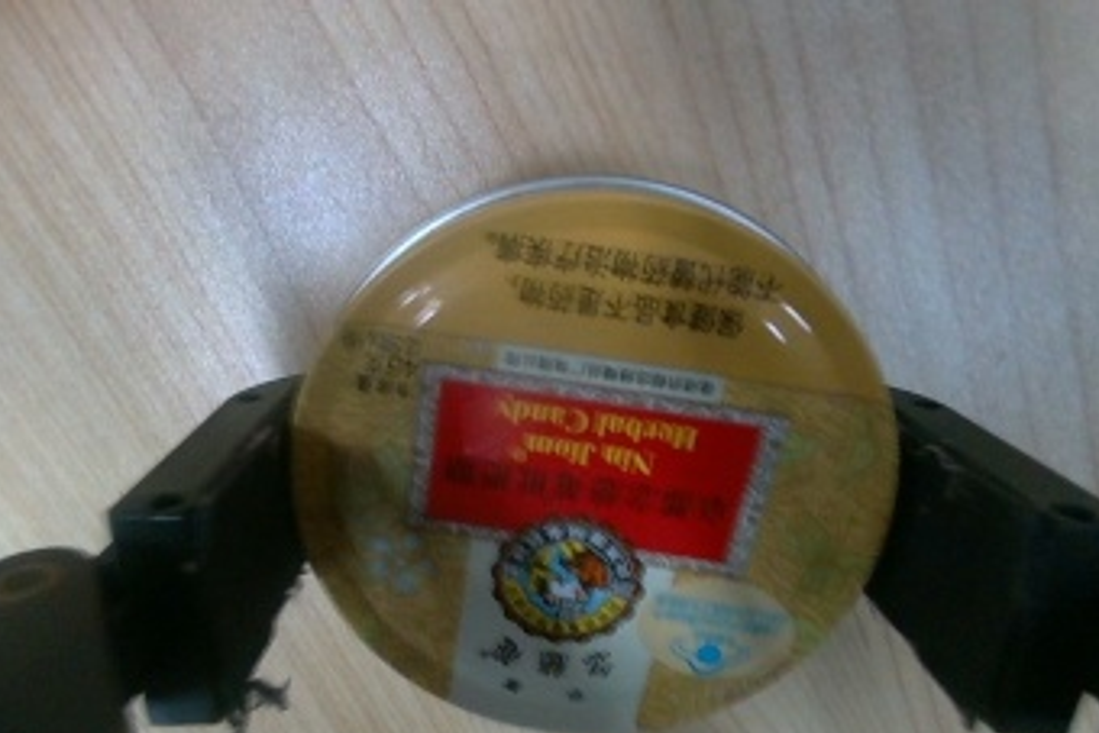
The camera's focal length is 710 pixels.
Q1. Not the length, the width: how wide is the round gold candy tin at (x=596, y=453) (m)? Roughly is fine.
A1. It measures about 0.06 m.

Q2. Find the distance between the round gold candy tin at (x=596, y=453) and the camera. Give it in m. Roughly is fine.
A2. 0.07 m or so.

